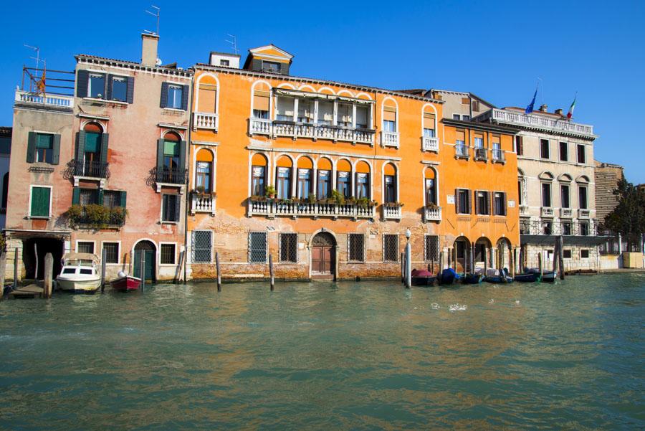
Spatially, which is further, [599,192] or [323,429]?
[599,192]

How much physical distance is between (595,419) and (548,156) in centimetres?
2695

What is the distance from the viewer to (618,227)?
106 ft

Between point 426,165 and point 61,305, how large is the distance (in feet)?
56.2

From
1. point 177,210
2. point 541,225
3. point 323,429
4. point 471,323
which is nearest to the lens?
point 323,429

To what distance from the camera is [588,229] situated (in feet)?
103

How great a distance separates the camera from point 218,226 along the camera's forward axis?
2038 centimetres

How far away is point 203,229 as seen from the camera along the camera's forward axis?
2016 centimetres

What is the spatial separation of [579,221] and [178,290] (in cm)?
2548

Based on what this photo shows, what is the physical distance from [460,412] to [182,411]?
3579 millimetres

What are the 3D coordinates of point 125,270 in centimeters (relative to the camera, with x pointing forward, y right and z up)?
(1897, -771, -213)

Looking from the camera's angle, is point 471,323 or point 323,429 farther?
point 471,323

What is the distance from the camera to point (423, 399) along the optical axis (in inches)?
264

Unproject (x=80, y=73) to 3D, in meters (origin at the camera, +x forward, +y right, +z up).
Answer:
(19.09, -9.54, 5.60)

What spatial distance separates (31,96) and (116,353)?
14239 mm

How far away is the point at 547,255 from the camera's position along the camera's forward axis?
2959cm

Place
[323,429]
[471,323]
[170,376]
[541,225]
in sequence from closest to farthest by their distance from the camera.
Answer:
[323,429], [170,376], [471,323], [541,225]

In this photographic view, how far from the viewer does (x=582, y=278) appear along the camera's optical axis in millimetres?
25953

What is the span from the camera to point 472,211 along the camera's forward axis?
25125mm

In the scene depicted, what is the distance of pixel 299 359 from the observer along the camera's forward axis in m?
8.54

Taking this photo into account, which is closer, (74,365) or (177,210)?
(74,365)

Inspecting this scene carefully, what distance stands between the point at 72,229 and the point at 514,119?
24.6m

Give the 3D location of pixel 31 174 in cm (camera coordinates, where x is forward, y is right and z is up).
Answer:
(1838, -1103, 155)
